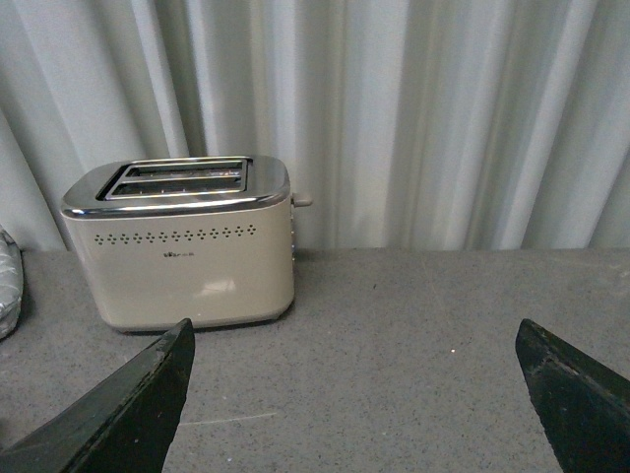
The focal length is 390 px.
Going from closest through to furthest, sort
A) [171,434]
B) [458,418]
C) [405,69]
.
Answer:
[171,434] → [458,418] → [405,69]

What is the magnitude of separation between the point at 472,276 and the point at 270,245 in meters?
0.339

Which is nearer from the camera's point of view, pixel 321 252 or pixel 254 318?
pixel 254 318

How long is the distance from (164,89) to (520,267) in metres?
0.605

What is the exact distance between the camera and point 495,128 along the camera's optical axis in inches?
23.70

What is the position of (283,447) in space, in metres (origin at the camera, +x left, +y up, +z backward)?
(0.030, -0.194, -0.366)

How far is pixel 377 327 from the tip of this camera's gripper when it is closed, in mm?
422

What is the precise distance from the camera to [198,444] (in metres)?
0.369

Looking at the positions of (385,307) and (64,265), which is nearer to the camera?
(385,307)

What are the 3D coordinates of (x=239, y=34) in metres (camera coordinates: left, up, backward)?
(0.109, 0.295, -0.558)

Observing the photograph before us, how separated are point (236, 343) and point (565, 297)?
46.8cm

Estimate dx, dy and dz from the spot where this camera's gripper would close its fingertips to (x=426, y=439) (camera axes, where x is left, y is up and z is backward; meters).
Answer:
(-0.098, -0.167, -0.273)

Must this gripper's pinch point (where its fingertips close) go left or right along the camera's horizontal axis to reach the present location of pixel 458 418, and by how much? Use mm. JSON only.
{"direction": "right", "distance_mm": 135}

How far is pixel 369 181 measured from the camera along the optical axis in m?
0.637

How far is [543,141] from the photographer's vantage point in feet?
1.918

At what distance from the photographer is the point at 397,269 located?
0.628 metres

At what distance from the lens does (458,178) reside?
0.623 metres

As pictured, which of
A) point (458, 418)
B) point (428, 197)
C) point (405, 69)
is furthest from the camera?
point (428, 197)

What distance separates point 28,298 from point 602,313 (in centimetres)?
81.2

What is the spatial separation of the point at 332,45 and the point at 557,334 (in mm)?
499

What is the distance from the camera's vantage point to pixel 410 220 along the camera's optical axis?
0.701 meters

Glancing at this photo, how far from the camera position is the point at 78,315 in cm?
53.1

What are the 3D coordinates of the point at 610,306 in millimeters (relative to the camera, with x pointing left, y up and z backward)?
(-412, -92, -543)

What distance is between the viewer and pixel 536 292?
22.51 inches

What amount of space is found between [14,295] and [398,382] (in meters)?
0.500

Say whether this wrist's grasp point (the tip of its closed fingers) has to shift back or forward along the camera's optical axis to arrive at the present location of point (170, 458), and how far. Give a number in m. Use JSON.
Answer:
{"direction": "forward", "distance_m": 0.257}

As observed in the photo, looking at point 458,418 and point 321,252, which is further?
point 321,252
